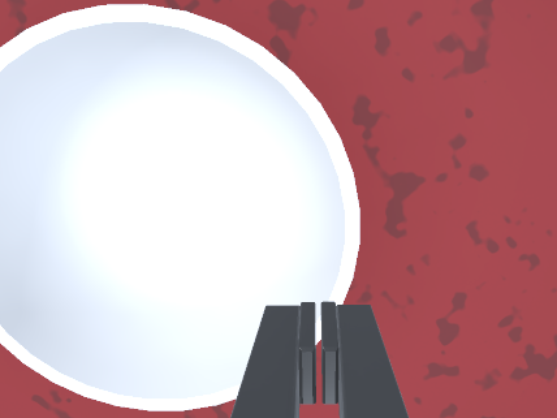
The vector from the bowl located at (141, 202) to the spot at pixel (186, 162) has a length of 1.5 cm.
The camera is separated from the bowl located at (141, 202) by 14.4 cm.
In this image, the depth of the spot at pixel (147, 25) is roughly 11.1 cm.
